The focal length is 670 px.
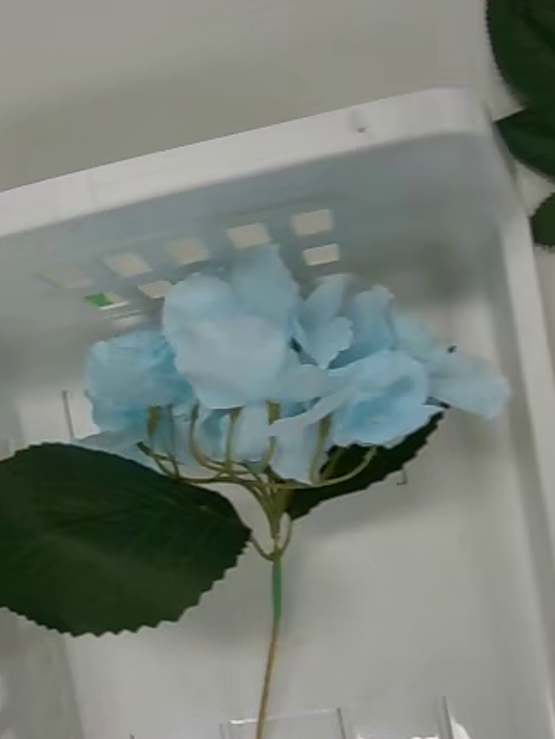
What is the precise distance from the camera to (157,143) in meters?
0.35

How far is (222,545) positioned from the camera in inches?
8.72

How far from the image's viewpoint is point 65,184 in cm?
22.2

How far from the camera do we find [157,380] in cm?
25.9

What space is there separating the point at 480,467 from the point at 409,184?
0.14 m

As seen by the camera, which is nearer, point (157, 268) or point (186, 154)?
point (186, 154)

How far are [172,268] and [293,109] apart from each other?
0.387 feet

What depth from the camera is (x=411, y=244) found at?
0.30 meters

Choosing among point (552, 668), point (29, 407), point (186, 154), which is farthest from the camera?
point (29, 407)

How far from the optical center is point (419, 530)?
310 mm

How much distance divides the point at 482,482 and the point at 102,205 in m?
0.20

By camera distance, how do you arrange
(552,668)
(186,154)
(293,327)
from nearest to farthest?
(186,154) < (293,327) < (552,668)

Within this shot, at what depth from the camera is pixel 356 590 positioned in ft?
1.02

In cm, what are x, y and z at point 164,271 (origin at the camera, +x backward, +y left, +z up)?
(-27.6, 4.6, 3.9)

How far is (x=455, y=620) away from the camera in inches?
12.01

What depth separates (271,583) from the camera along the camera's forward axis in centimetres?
31.8

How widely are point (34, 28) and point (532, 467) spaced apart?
1.081ft

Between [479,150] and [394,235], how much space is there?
0.215 feet

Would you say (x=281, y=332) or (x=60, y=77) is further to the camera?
(x=60, y=77)

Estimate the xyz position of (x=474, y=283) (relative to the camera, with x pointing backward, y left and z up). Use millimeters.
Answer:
(-316, -93, 40)

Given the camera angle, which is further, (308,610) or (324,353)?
(308,610)

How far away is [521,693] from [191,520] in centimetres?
19.1

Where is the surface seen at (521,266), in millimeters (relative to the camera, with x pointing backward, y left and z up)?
(-278, -102, 42)
